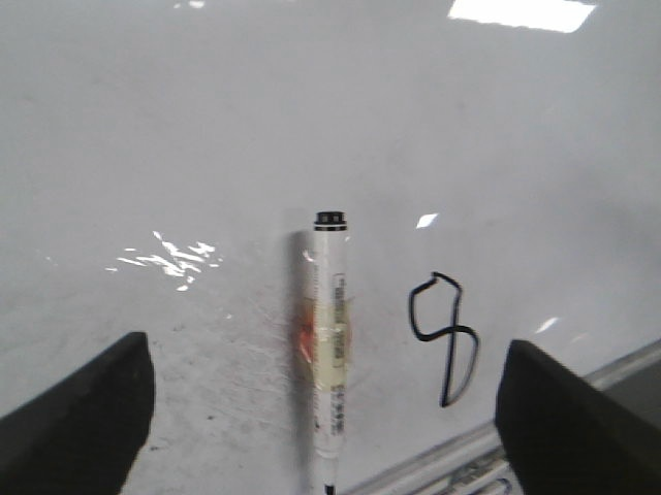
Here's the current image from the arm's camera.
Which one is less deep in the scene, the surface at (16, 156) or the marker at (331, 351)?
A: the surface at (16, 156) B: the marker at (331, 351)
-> A: the surface at (16, 156)
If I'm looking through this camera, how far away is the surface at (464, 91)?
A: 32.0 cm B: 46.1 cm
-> A: 32.0 cm
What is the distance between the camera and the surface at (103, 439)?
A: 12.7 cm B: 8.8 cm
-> B: 8.8 cm
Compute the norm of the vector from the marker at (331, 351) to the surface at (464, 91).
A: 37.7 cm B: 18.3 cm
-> B: 18.3 cm
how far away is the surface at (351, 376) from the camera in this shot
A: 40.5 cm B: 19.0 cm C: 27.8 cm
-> C: 27.8 cm
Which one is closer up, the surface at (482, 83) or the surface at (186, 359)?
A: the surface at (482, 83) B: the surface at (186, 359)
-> B: the surface at (186, 359)
